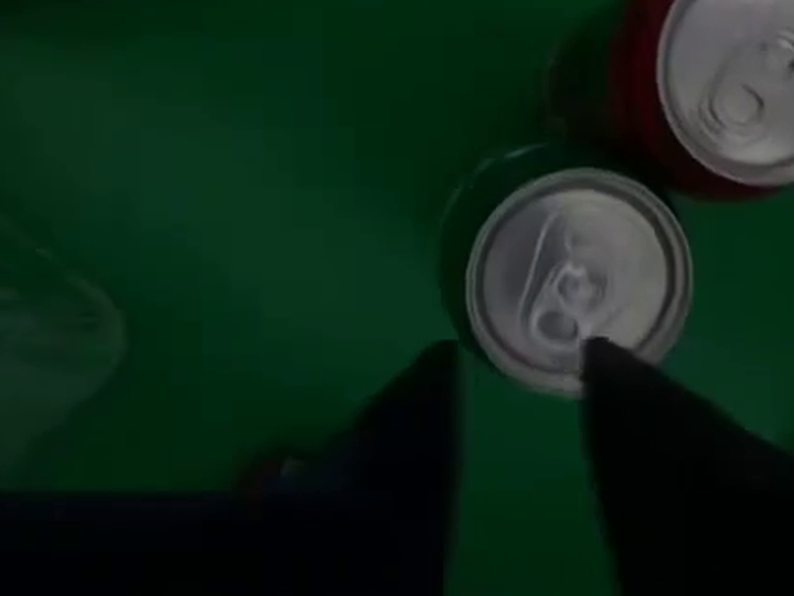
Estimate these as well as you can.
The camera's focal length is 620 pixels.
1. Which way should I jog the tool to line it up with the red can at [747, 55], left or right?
Looks like right.
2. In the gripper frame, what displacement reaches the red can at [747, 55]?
Go 6.0cm right, 5.0cm up and 5.6cm forward.
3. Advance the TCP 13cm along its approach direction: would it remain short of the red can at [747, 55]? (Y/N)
N
